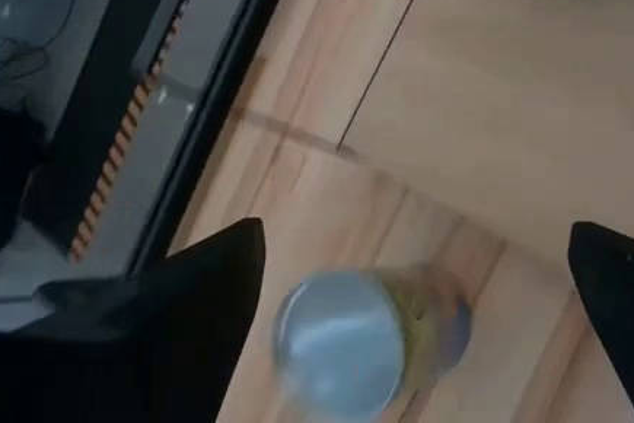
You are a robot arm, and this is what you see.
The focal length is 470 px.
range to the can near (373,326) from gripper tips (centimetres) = 10.3
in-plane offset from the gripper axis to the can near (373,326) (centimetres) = 1.5 to the left, then 7.6 down
